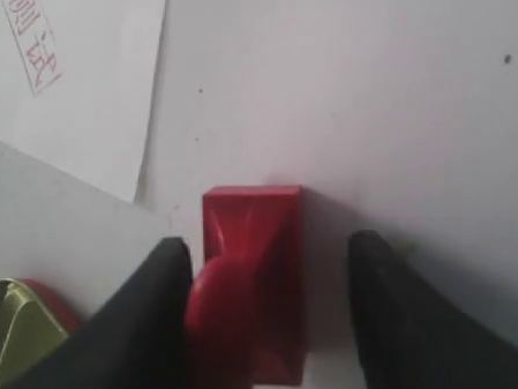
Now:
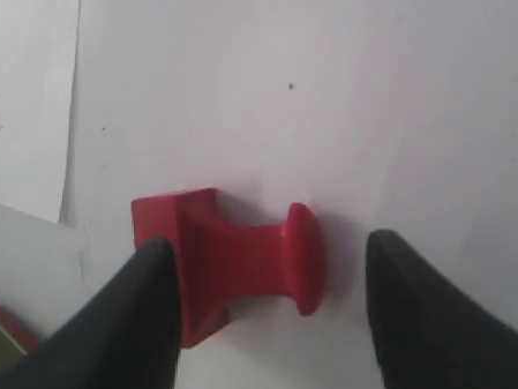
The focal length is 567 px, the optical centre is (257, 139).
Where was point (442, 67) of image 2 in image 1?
out of view
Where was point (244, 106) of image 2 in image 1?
[422, 81]
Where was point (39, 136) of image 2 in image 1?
[112, 91]
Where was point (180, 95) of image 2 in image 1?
[320, 56]
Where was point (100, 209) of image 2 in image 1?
[191, 193]
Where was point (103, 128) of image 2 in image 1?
[201, 90]
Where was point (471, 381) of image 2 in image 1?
on the gripper
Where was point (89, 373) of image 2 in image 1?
on the gripper
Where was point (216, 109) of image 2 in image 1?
[376, 80]
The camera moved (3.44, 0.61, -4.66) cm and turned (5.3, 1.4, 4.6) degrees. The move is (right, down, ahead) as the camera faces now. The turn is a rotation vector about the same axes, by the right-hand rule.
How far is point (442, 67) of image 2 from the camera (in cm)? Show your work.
Same point in image 1: out of view, so can't triangulate
Depth by eye ≈ 13.5 cm
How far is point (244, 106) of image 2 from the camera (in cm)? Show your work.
Same point in image 1: (422, 81)
Lens distortion: small
With the camera's turn undone = (422, 81) rotated by (-5.3, -1.4, -4.6) degrees = (403, 122)
Shift in x = 403 − 244 = 159 px
Pixels from centre = 403 − 257 = 146 px
Depth = (focal length × move right − pixels from centre × move ahead) ÷ shift = (567 × 3.44 − 146 × (-4.66)) ÷ 159 = (1950.48 − (-680.36)) ÷ 159 = 2630.84 ÷ 159 = 16.5 cm
